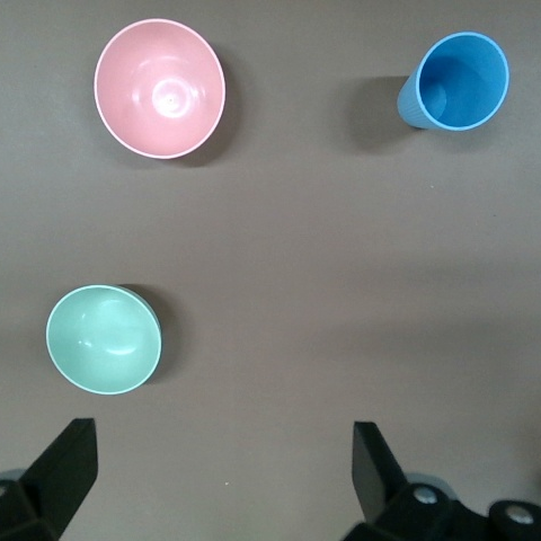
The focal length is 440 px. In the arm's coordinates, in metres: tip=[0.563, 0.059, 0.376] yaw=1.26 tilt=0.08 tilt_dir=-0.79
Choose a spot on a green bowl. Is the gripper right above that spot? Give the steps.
Green bowl: pixel (104, 338)
Where the gripper would land: (256, 264)
Offset right in the picture ~ -0.196 m
Offset up in the picture ~ -0.093 m
Picture right, in the arm's axes = (cos(yaw), sin(yaw)) = (cos(1.26), sin(1.26)) = (0.306, 0.952)
Picture up, in the arm's axes = (-sin(yaw), cos(yaw)) = (-0.952, 0.306)
Move = offset right * picture right + offset up * picture up = -0.196 * (0.306, 0.952) + (-0.093) * (-0.952, 0.306) = (0.029, -0.215) m
New position = tip + move = (0.563, 0.059) + (0.029, -0.215) = (0.592, -0.156) m
Length of the move = sqrt(0.029**2 + (-0.215)**2) = 0.217 m
Lined up (within 0.02 m)? 0.217 >= 0.02, so no
